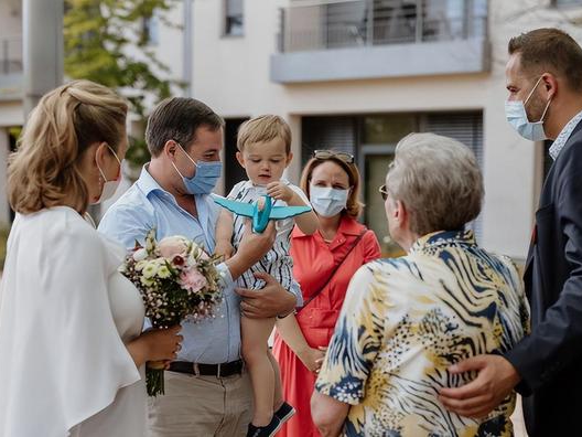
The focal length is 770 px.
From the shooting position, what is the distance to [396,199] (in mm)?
2372

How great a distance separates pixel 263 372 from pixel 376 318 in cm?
120

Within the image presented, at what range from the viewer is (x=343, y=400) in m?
2.30

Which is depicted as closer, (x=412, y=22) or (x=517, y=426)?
(x=517, y=426)

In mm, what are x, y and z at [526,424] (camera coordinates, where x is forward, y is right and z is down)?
(2885, 875, 764)

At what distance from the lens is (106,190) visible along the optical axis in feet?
9.27

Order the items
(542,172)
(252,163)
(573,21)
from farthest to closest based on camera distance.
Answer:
(542,172)
(573,21)
(252,163)

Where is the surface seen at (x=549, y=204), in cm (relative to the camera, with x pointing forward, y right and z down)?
(276, 92, -5)

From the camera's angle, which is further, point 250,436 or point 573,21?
point 573,21

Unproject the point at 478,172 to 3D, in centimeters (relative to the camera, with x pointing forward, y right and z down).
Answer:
(237, 57, -14)

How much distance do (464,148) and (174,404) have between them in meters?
1.57

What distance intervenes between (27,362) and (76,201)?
1.79 ft

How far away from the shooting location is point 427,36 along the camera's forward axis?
17675 mm

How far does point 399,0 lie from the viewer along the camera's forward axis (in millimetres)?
18227

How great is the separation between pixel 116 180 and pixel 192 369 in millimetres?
873

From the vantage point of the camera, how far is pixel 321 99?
1886cm

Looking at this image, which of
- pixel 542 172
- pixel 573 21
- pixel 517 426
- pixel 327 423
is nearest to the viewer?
pixel 327 423

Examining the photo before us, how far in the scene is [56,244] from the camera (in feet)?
7.89

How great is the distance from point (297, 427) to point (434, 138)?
7.75 feet

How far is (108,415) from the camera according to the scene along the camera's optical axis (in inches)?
101

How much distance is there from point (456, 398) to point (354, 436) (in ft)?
1.12

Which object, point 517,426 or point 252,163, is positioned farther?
point 517,426

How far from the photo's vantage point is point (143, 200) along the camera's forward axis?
3.15 metres
